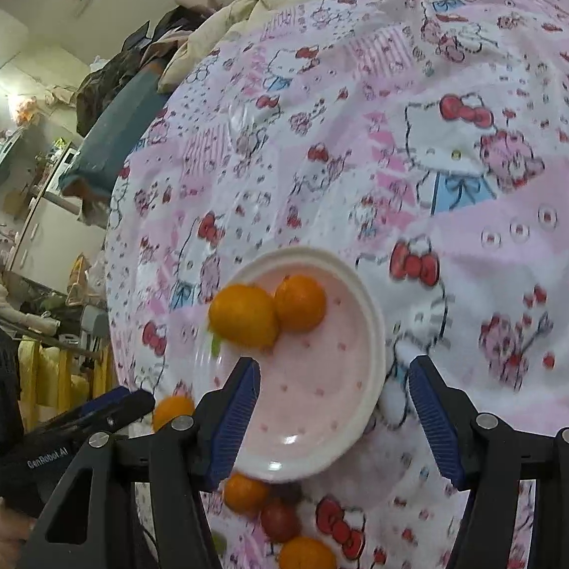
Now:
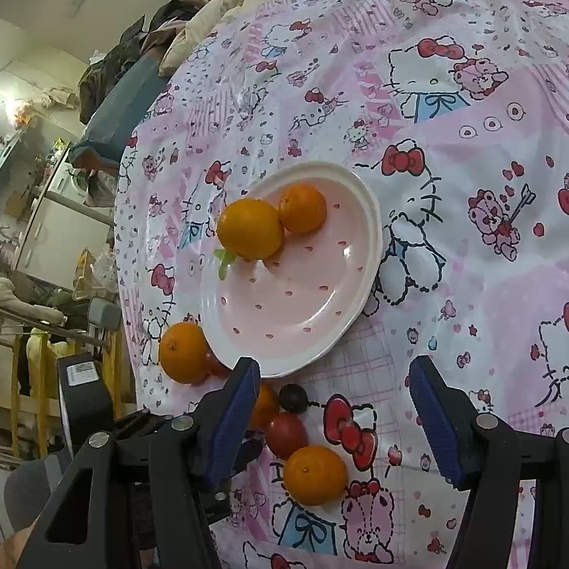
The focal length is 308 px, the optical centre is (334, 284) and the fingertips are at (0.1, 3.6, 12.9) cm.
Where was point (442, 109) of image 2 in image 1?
[464, 199]
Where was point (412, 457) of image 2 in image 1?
[395, 561]
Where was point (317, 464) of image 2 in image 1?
[307, 549]
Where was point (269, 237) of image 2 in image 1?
[263, 332]
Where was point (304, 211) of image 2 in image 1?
[302, 311]
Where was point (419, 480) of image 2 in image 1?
out of view
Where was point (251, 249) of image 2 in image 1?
[244, 339]
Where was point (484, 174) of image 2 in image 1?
[503, 297]
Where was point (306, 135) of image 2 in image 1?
[308, 202]
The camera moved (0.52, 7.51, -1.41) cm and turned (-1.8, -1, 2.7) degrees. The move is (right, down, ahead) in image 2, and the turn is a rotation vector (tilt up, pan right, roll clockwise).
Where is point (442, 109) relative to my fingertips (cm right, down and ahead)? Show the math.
Match in image 1: (464, 199)
Lens distortion: too large to triangulate
Depth ≈ 22.1 cm
Right of the camera ≈ 9.3 cm
Down from the camera ≈ -15.1 cm
Offset = (right, down, depth) - fingertips = (9.3, -15.1, 22.1) - (0.1, 3.6, 12.9) = (9.2, -18.7, 9.2) cm
Would closing now pinch that exact spot? no
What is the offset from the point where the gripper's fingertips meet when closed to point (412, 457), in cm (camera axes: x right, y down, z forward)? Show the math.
Match in image 1: (395, 561)
Lens distortion: too large to triangulate
Depth ≈ 15.9 cm
Right of the camera ≈ 4.7 cm
Down from the camera ≈ 10.4 cm
Offset = (right, down, depth) - fingertips = (4.7, 10.4, 15.9) - (0.1, 3.6, 12.9) = (4.6, 6.8, 3.0) cm
Would closing now pinch that exact spot? no
